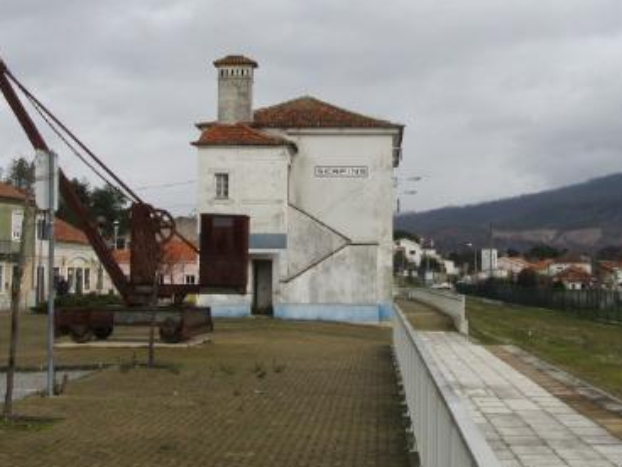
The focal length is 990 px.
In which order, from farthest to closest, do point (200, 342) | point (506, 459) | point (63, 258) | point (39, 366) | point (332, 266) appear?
point (63, 258)
point (332, 266)
point (200, 342)
point (39, 366)
point (506, 459)

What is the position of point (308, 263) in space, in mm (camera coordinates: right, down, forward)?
(-73, 1234, 41829)

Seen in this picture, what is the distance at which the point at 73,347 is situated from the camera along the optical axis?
24.0 meters

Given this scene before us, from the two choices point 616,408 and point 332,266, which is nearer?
point 616,408

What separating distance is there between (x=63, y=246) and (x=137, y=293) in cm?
4364

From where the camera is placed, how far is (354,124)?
44.0 m

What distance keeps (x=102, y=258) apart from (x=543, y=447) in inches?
862

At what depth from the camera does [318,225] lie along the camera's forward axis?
138ft

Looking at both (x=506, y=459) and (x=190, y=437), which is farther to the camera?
(x=190, y=437)

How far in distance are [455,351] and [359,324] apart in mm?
16852

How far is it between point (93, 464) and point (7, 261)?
53.2 m

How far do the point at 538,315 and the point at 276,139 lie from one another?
16.2m

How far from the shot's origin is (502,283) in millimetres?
75811

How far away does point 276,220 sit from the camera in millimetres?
41597

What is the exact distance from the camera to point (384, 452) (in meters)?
9.35

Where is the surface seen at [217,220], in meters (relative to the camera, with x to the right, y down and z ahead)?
(-2.71, -0.38, 29.37)

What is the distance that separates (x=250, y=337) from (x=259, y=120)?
19374mm

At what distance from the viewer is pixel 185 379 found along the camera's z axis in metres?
16.2

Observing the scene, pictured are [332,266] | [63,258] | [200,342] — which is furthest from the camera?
[63,258]

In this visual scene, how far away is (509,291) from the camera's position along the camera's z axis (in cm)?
6627

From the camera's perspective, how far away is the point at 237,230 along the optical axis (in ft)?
96.5

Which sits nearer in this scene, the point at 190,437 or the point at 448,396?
the point at 448,396

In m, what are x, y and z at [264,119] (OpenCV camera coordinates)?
(-2.07, -5.18, 45.28)
